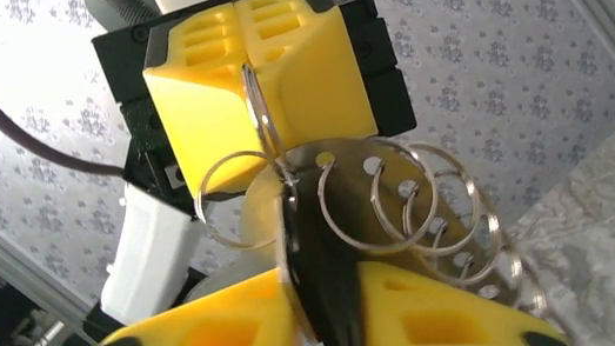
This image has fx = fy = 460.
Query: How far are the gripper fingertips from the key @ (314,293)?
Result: Roughly 0.012 meters
